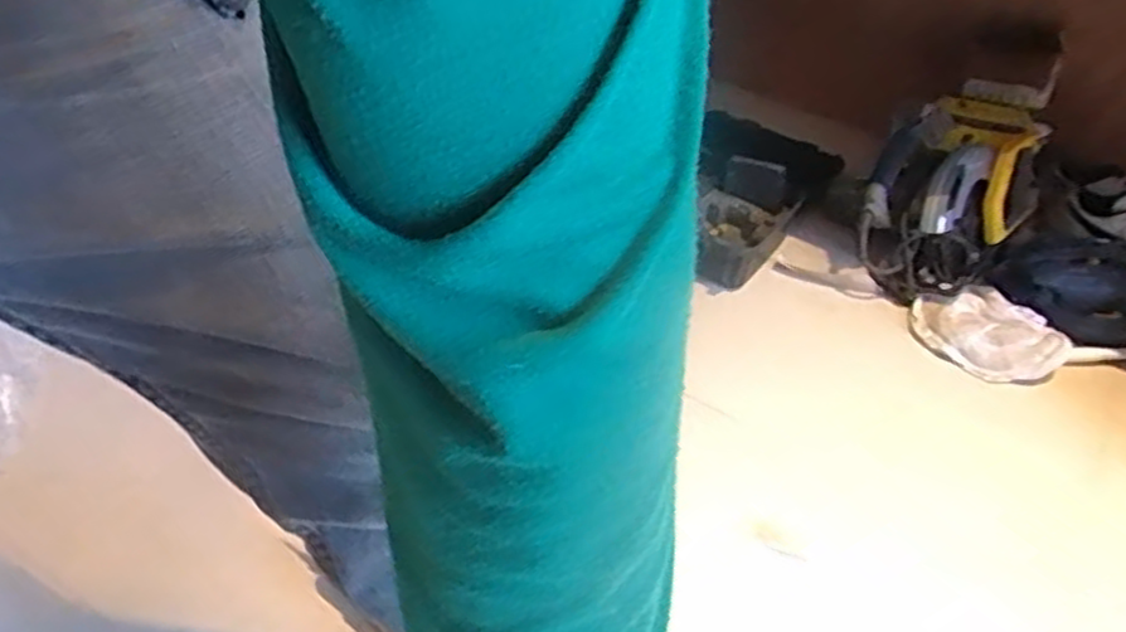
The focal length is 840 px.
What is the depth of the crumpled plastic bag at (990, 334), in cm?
130.4
